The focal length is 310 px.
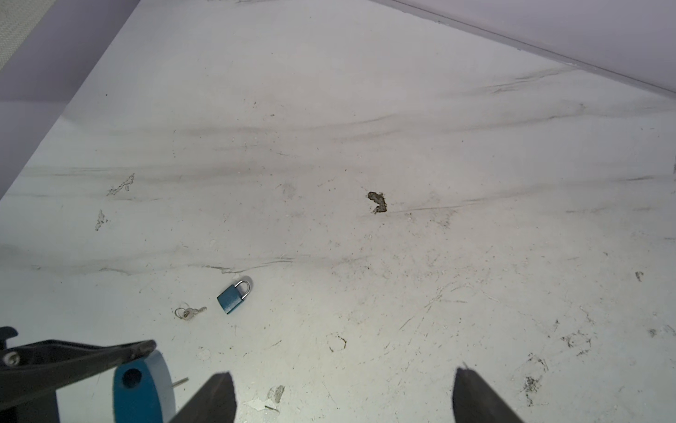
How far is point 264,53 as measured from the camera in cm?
48.8

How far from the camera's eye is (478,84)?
43.0 cm

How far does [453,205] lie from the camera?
1.293ft

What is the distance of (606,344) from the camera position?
0.338 m

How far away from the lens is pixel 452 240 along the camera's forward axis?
15.11 inches

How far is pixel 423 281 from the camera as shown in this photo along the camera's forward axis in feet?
1.234

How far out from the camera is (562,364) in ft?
1.109

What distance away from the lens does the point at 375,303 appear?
1.235 feet

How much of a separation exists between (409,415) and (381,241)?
183mm

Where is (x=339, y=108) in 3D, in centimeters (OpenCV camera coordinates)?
(0.2, -13.9, 44.8)

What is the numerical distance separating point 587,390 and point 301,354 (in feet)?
1.017

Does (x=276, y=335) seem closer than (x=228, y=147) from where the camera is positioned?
Yes

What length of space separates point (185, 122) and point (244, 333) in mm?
304

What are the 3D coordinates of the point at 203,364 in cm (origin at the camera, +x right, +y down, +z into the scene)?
(-16.3, 17.4, 38.3)

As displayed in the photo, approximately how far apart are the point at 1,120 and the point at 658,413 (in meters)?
0.915

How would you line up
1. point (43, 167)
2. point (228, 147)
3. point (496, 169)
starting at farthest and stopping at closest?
point (43, 167) > point (228, 147) > point (496, 169)

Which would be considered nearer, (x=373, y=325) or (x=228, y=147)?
(x=373, y=325)

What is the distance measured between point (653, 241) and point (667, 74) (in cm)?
20.7

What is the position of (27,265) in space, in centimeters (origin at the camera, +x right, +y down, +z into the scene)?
(-44.2, 7.2, 44.7)

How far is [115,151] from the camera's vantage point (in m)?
0.478

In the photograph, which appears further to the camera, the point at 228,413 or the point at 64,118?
the point at 64,118

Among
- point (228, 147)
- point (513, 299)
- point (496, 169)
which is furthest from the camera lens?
point (228, 147)

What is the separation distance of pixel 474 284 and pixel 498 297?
29mm
